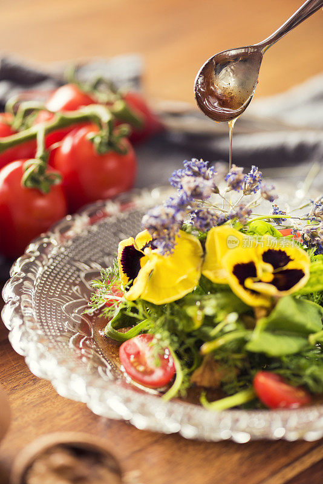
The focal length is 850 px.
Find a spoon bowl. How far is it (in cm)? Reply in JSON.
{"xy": [228, 83], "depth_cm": 41.4}
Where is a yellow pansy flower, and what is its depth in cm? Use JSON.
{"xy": [254, 266], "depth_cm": 35.6}
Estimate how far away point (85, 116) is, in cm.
54.8
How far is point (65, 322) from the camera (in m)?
0.390
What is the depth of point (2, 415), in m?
0.329
